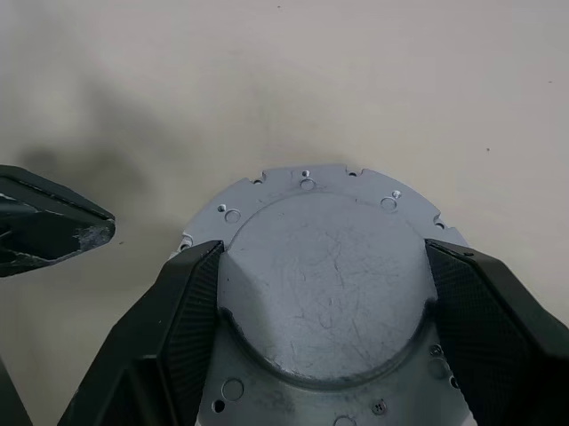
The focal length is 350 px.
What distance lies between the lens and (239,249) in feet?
0.311

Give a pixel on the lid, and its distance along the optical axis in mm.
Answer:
[324,285], 88 mm

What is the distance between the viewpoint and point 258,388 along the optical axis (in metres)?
0.079

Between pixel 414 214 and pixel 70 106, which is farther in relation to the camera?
pixel 70 106

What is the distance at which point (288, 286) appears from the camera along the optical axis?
0.088m

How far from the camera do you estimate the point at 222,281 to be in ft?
0.296

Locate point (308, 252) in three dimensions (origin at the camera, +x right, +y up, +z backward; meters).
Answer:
(0.008, -0.010, -0.093)

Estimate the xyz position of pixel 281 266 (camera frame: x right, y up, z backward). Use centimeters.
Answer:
(0.0, -1.3, -9.1)

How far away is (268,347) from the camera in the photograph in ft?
0.262

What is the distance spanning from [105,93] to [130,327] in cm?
16.4

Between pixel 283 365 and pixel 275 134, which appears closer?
pixel 283 365

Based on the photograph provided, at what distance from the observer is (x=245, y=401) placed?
7.8 cm

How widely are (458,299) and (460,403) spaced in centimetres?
2.3

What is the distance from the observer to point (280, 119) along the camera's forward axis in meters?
0.180

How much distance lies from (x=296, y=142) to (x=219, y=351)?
11.4cm

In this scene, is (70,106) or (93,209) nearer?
(93,209)

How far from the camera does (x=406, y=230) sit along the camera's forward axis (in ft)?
0.318

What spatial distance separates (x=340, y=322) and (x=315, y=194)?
3.8cm
